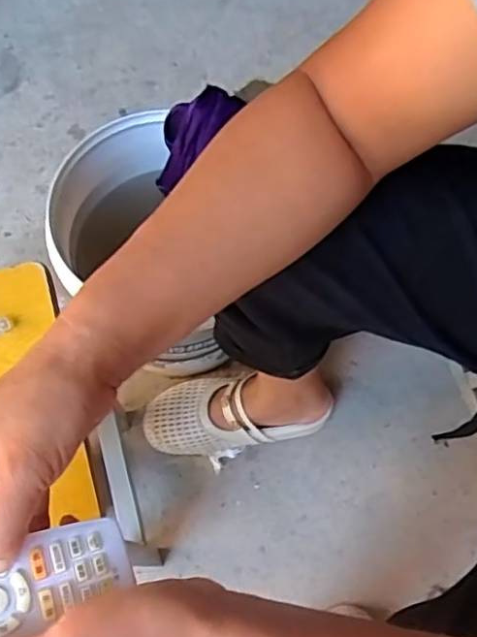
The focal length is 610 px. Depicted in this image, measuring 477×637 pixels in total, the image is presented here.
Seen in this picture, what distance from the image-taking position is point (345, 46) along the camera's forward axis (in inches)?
13.45

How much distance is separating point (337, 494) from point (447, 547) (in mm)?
152

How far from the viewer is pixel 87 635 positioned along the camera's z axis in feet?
0.741

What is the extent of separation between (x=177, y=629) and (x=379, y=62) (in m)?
0.280

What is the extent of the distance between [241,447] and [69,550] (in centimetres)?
55.2

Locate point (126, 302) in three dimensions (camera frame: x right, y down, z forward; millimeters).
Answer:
(-56, -6, 297)

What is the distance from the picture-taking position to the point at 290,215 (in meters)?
0.345

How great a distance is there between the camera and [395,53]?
30.7cm

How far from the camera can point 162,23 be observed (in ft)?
3.634

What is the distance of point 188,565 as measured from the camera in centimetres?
77.3

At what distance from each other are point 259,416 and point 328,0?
79.2 centimetres

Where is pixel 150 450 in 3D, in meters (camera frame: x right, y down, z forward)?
(-0.124, 0.186, 0.818)

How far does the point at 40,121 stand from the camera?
3.403 ft

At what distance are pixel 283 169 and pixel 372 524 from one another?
605mm

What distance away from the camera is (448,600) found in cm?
38.9

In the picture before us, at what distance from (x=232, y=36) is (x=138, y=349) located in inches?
37.15

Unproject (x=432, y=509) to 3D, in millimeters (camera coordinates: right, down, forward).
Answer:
(257, 261, 807)

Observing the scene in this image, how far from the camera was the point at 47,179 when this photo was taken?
0.996m
